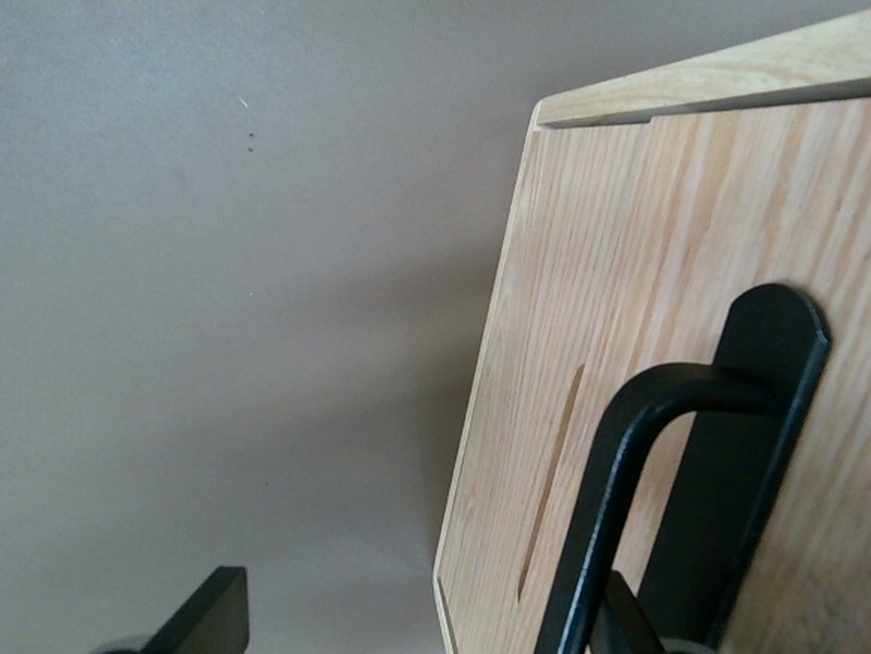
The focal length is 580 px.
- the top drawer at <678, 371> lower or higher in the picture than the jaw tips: higher
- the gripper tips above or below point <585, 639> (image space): above
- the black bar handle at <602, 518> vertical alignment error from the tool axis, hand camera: up by 2.7 cm
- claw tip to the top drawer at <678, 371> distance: 8.8 cm
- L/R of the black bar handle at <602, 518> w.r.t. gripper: right
